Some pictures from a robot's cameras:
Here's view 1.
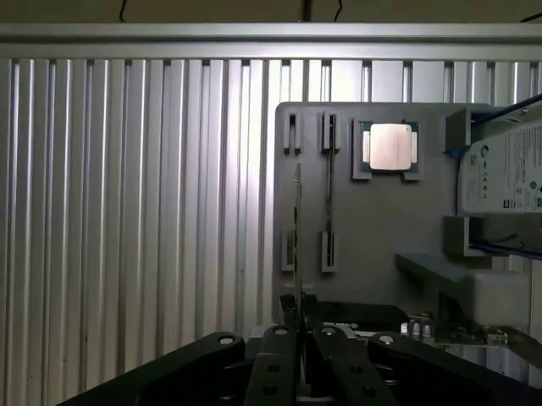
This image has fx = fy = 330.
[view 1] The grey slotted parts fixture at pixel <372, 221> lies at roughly 31.5cm from the camera.
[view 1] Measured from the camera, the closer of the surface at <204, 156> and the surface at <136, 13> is the surface at <204, 156>.
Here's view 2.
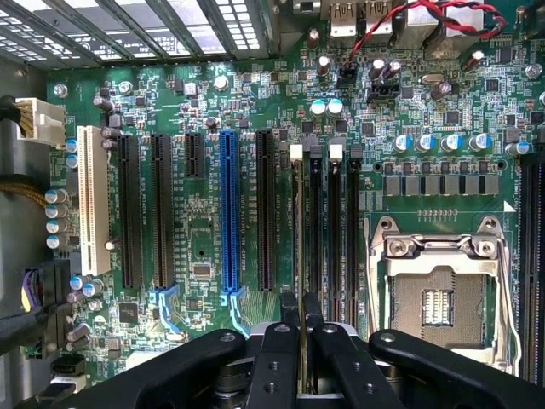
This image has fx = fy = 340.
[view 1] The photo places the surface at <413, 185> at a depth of 31.3cm.
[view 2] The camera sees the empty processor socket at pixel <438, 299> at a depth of 18.5cm.
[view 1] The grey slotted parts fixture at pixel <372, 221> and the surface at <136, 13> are 126.4cm apart.
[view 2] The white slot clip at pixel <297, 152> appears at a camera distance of 17.4cm.
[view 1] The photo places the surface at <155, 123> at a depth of 33.4cm.
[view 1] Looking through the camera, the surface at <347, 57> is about 32.6cm away.
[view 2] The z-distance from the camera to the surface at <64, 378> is 20.4cm.
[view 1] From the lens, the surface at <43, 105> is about 34.1cm away.
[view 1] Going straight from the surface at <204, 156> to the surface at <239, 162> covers 3.6cm.
